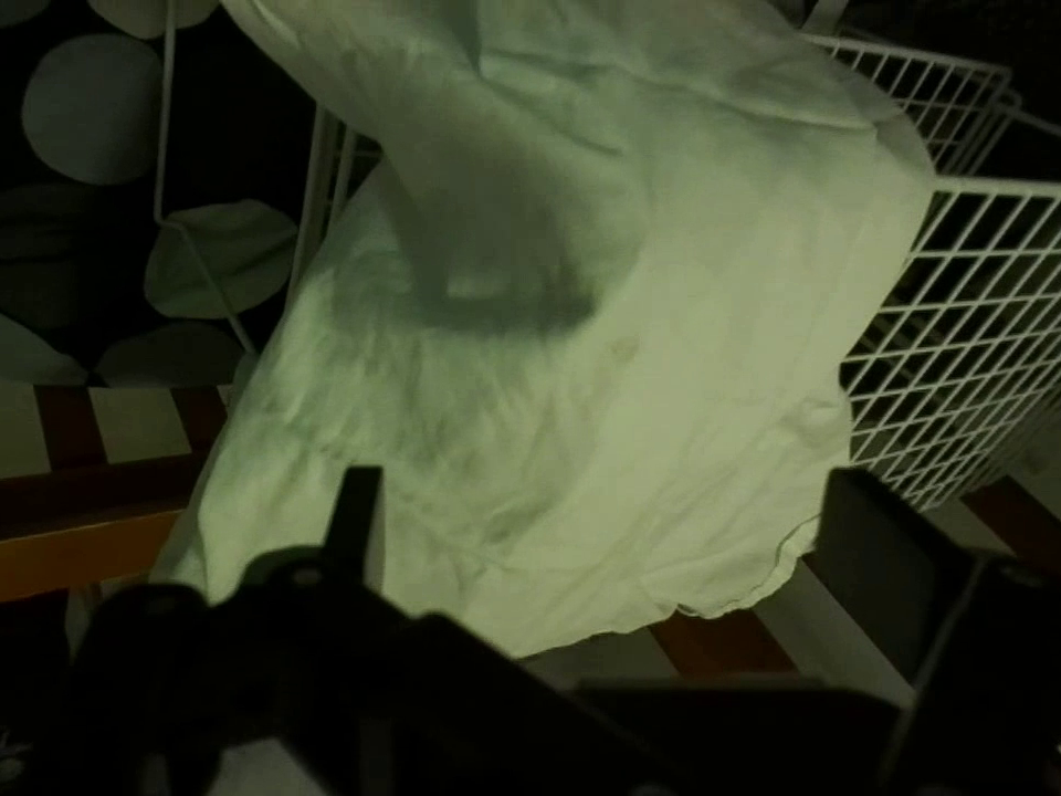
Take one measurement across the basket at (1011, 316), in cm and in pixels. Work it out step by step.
True size ≈ 29.6 cm
Opposite edges: (971, 61), (1011, 463)
Size in pixels = √((1011 - 971)² + (463 - 61)²) = 404 px
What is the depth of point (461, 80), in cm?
23.2
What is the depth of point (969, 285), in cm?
39.1
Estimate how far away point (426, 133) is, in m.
0.25
